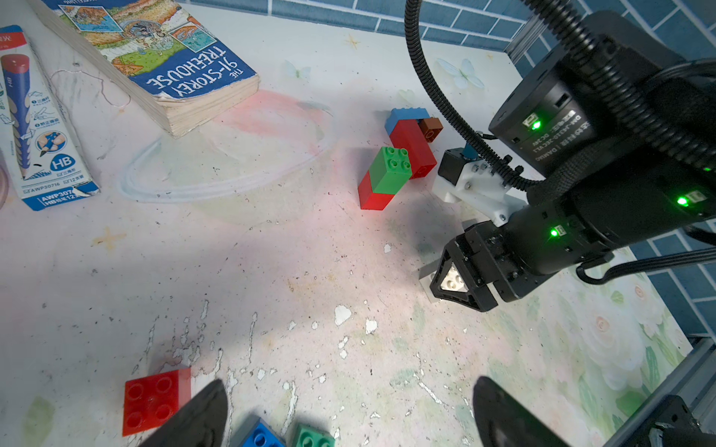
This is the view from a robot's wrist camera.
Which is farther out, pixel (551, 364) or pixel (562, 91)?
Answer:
Pixel (551, 364) is deeper.
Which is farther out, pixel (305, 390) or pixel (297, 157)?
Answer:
Pixel (297, 157) is deeper.
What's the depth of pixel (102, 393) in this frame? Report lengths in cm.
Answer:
That's 19.5 centimetres.
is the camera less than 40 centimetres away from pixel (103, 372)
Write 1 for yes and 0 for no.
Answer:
1
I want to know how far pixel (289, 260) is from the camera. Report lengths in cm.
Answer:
Roughly 27.6 centimetres.
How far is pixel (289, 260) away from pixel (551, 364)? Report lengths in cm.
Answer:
Estimated: 37.2 centimetres.
